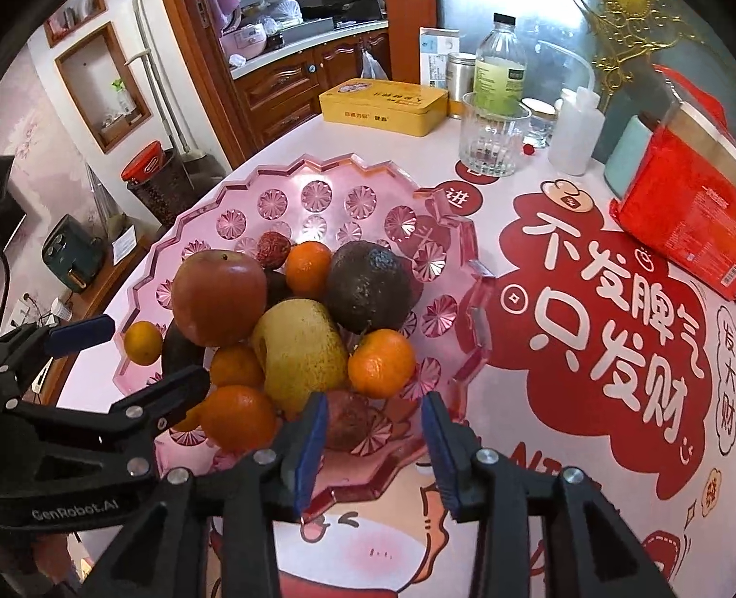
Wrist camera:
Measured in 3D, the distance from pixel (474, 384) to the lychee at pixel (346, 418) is 4.1 inches.
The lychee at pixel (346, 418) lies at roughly 5.7 inches from the camera.
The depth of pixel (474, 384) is 7.9 inches.
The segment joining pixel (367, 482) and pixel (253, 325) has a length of 4.7 inches.
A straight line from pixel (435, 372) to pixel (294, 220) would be 7.4 inches long.
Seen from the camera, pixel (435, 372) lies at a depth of 6.1 inches.
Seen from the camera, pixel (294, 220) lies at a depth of 10.3 inches.
